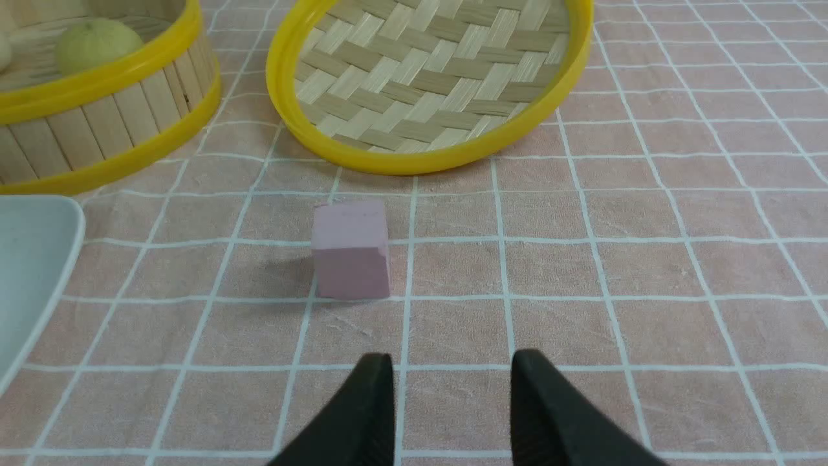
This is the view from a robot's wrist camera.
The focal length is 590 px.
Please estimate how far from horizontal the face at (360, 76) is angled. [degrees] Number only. 13
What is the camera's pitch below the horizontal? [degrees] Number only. 42
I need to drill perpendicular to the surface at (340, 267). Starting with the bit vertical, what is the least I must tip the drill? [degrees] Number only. 90
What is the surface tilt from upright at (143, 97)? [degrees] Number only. 1
